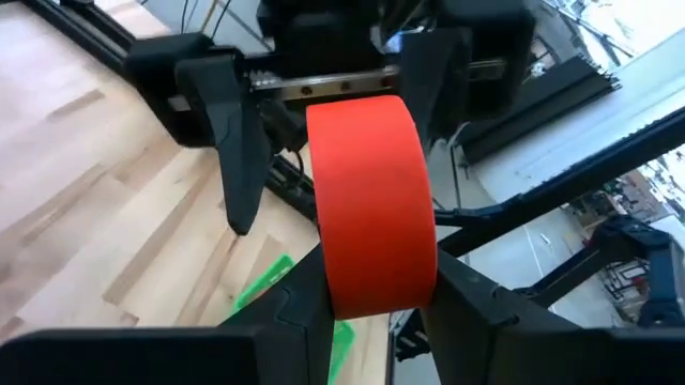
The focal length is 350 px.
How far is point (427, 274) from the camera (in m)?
0.083
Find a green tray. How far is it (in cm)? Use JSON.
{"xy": [344, 332], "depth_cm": 53.5}
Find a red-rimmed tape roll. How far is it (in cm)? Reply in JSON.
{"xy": [371, 185], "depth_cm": 8.1}
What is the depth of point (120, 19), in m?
0.730
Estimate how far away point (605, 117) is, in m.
3.746
